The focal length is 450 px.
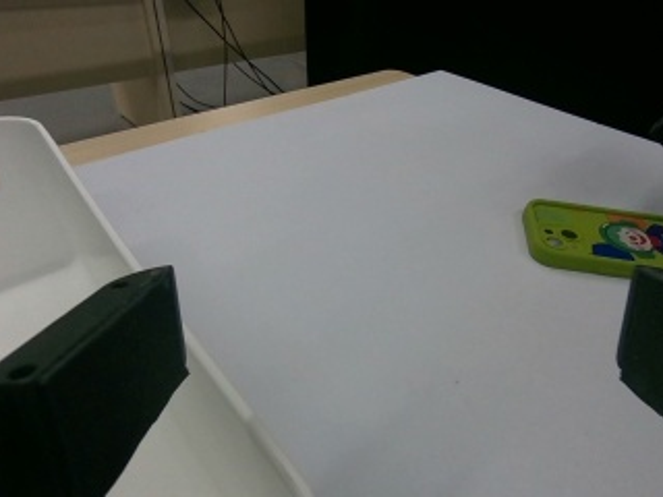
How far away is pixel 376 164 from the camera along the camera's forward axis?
0.43 meters

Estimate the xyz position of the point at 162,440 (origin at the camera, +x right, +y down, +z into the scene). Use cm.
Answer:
(-7.7, 8.8, 21.0)

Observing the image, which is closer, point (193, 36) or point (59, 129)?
point (193, 36)

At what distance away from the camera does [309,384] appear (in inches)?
9.22

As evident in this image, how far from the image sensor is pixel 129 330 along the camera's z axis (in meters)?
0.07

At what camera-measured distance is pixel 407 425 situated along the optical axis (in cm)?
21.6

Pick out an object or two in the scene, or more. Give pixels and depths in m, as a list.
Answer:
- white table (361,218): 0.359 m

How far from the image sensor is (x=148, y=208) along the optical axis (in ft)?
1.18

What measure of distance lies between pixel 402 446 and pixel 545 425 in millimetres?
75

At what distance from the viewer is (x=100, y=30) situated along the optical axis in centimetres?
147.2

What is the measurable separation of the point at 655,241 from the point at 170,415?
1.172ft

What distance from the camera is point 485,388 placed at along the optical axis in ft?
0.77

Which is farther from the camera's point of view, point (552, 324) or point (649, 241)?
point (649, 241)

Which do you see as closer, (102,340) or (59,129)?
(102,340)

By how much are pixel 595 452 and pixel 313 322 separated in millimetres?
160

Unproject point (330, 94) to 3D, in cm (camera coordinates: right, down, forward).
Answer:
(0.0, -21.7, 63.4)

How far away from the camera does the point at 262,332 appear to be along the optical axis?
0.26 meters

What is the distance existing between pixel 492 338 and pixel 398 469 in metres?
0.10
